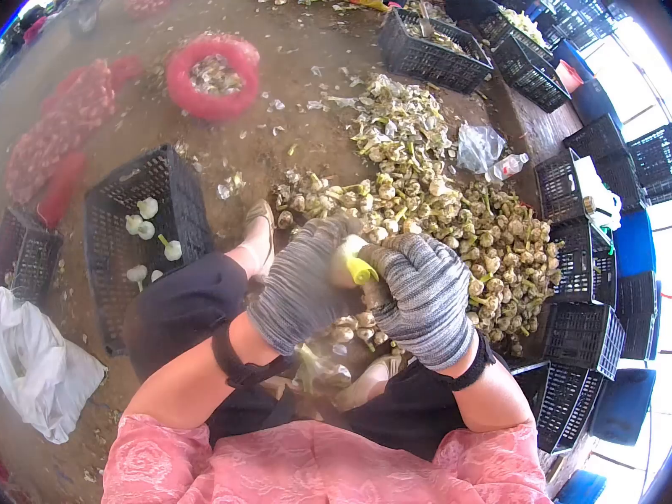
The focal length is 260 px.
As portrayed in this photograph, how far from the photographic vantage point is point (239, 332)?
0.206m

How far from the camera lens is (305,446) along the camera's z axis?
245 millimetres

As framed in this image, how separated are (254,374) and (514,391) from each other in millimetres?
285

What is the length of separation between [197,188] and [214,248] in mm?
182

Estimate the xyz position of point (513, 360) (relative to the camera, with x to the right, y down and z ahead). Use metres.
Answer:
(0.680, 0.395, 0.744)

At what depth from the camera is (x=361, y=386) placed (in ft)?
1.829

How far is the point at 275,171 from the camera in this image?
70.8cm

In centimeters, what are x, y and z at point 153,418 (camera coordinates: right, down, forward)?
(-18.0, 16.4, 16.8)

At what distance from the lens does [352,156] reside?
755 mm

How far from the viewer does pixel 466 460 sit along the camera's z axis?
0.201 meters

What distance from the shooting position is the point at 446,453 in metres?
0.277

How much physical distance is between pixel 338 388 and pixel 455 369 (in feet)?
1.603

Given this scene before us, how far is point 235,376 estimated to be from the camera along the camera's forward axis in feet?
0.645

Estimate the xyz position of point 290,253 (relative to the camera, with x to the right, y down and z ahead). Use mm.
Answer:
(-39, 1, 219)

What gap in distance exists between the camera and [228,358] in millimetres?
195
